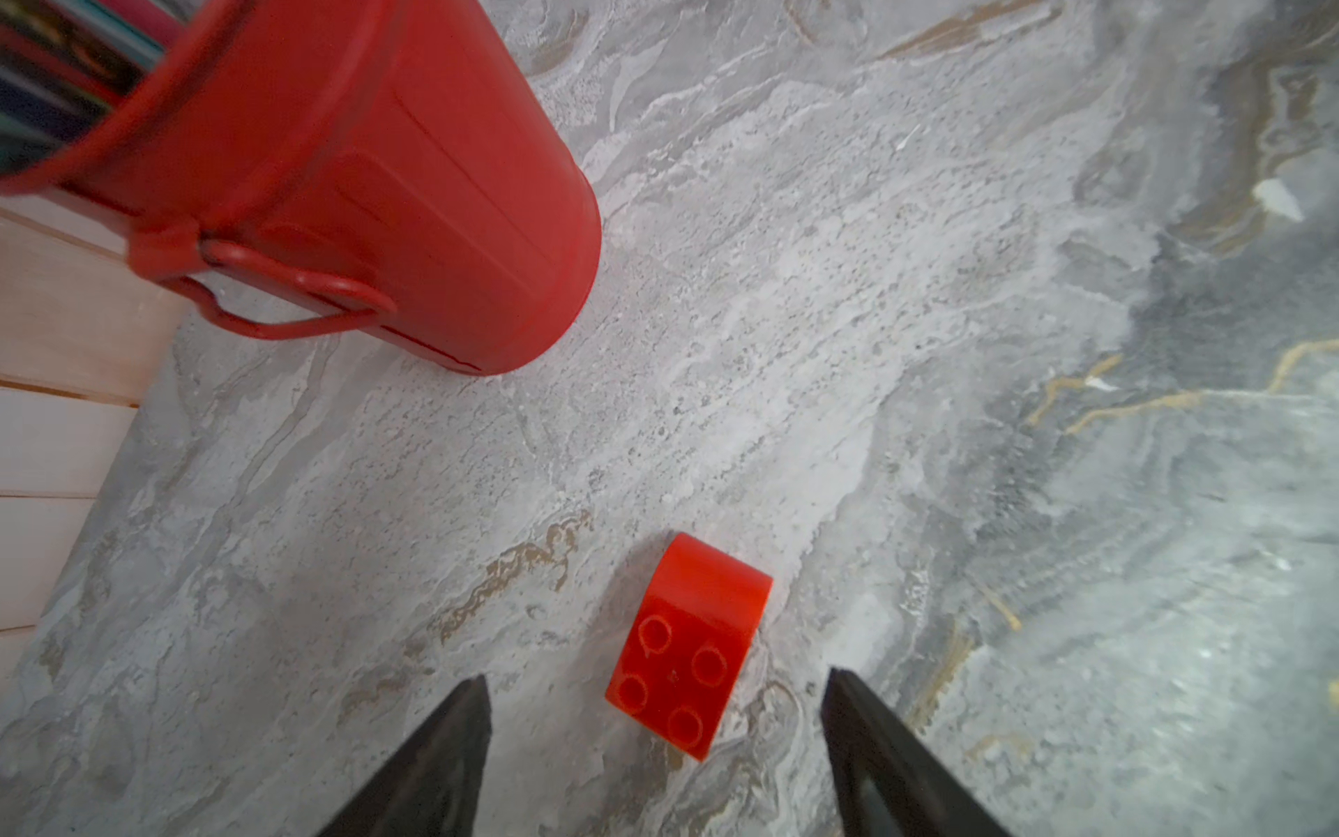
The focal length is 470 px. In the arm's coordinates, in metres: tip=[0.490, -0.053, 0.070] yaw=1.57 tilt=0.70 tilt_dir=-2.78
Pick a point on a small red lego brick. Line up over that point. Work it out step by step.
Small red lego brick: at (687, 644)
Where the gripper would land: (693, 648)
Error right in the image ≈ -0.002 m
Error up in the image ≈ 0.000 m
Image right, in the arm's axes = (cos(yaw), sin(yaw)) = (cos(1.57), sin(1.57)) = (0.001, 1.000)
Image up, in the arm's axes = (-sin(yaw), cos(yaw)) = (-1.000, 0.001)
Move = error right × image right + error up × image up = -0.002 × (0.001, 1.000) + 0.000 × (-1.000, 0.001) = (0.000, -0.002) m
New position = tip + move = (0.490, -0.053) + (0.000, -0.002) = (0.490, -0.055) m
Distance to move = √(0.000² + (-0.002)²) = 0.002 m
Lined up already (within 0.02 m)? 0.002 < 0.02, so yes
